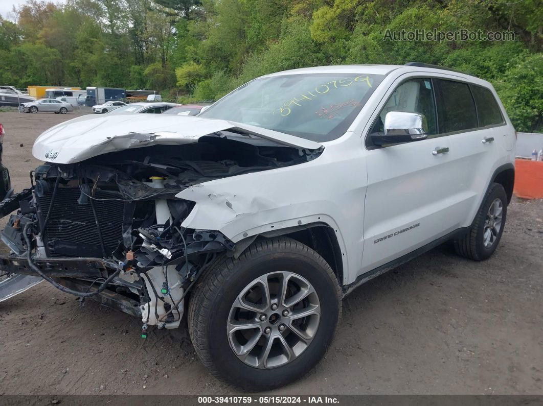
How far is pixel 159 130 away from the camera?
98.4 inches

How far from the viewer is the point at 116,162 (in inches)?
101

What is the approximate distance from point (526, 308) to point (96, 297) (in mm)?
3537

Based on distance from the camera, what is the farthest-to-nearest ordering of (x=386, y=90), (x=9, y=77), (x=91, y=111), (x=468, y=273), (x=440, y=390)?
(x=9, y=77) > (x=91, y=111) > (x=468, y=273) > (x=386, y=90) > (x=440, y=390)

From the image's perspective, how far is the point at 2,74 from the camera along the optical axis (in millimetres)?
66062

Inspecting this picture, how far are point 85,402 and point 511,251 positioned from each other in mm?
4804

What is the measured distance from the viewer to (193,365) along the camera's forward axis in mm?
2982

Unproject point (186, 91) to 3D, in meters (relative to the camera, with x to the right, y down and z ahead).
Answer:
(-10.34, -13.68, 54.81)

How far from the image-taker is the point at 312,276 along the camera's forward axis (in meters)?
2.74

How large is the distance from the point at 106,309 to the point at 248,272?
1.75 m

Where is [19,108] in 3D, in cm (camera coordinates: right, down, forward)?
(-2132, -804, 3791)

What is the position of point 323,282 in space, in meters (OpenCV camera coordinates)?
(0.32, 0.50, 2.79)

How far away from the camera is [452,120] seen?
4055 mm

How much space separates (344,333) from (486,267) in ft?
7.38

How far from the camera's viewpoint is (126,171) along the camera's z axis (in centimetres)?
261

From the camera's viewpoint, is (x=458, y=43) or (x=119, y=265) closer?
(x=119, y=265)

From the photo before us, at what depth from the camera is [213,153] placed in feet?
9.39

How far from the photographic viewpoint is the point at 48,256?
2.91 meters

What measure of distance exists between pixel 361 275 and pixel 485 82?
9.74 ft

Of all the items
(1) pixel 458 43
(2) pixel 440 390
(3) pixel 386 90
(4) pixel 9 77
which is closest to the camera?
(2) pixel 440 390

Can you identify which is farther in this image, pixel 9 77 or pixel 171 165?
pixel 9 77

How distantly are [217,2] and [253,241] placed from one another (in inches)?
1869

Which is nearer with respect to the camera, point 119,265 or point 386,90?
point 119,265
